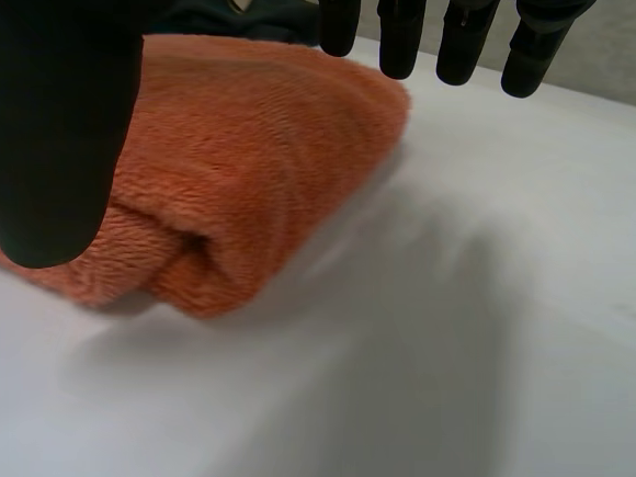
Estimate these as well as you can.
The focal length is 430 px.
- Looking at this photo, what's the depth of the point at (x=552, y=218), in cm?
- That's 23.0 cm.
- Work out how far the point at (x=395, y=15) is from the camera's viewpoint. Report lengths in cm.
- 12.5 cm.
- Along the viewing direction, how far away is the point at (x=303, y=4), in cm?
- Roughly 53.9 cm from the viewpoint.
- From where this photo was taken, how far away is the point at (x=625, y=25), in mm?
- It's about 535 mm away.
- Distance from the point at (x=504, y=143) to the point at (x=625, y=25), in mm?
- About 382 mm apart.
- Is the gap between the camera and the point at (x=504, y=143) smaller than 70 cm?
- yes
